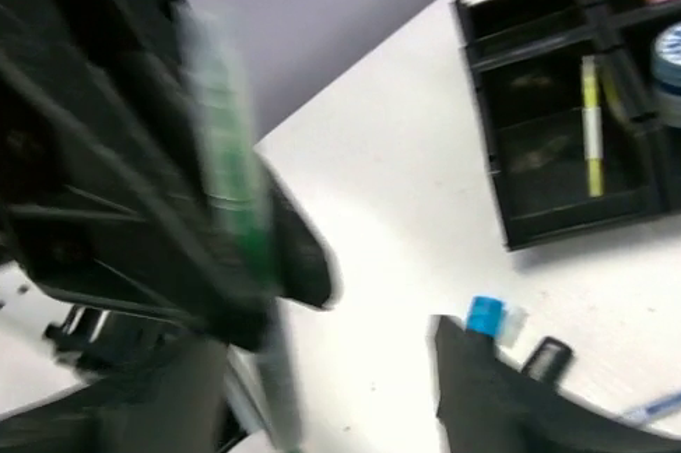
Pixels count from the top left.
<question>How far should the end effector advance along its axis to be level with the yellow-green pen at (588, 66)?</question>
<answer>The yellow-green pen at (588, 66) is 36.7 cm ahead.</answer>
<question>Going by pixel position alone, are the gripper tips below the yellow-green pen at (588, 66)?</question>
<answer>Yes.</answer>
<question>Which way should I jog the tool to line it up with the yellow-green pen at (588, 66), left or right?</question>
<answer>It's right for the yellow-green pen at (588, 66).</answer>
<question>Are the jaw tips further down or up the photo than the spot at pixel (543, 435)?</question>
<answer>The jaw tips are further up in the photo.</answer>
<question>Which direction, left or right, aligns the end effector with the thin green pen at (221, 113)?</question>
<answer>Left for the thin green pen at (221, 113).</answer>
